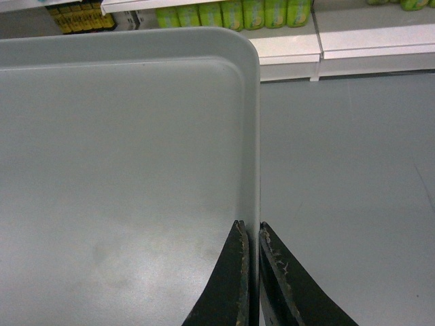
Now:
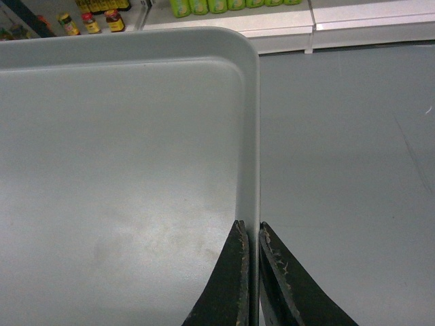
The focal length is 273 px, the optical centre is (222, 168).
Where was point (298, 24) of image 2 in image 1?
[303, 52]
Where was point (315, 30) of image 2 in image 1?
[322, 58]
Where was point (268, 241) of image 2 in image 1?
on the gripper
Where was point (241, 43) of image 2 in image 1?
moved
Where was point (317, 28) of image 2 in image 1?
[325, 57]
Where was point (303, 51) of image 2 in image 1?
[308, 78]
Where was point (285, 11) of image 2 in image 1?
[288, 34]
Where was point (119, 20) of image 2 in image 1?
hidden
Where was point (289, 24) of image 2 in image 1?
[294, 52]
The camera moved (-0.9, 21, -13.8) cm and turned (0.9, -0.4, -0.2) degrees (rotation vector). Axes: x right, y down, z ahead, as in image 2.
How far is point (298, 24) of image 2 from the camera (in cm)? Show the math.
Match in image 1: (303, 52)
Lens distortion: small
With the camera's turn undone = (303, 52) rotated by (-0.9, 0.4, 0.2) degrees = (305, 57)
Shift in y = 57 - 24 = 33 px
Pixels from centre = 57 - 168 = -111 px
Depth = (focal length · move down - pixels from centre · move ahead) / shift = (273 · 21 - (-111) · (-13.8)) / 33 = (5733 - 1531.8) / 33 = 4201.2 / 33 = 127.3 cm
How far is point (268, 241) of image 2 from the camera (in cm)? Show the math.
Match in image 1: it moves with the camera, so can't triangulate
Depth by eye ≈ 8.4 cm
